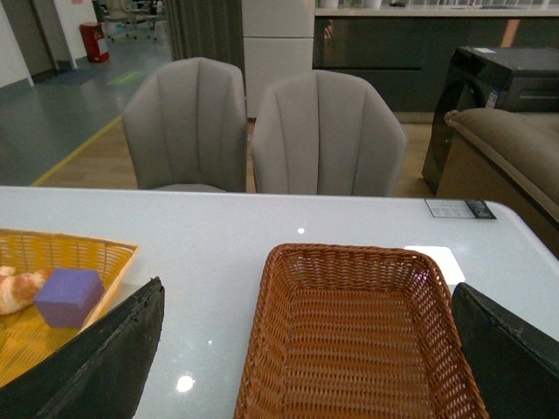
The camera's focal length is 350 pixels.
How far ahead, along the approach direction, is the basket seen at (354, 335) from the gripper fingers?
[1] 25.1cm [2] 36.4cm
1
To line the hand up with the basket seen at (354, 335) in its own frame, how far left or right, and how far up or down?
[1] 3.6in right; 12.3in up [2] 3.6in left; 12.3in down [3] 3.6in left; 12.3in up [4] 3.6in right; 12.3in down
4
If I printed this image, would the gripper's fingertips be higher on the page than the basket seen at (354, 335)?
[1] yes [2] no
1
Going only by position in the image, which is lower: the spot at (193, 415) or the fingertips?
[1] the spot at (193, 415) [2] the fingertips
1
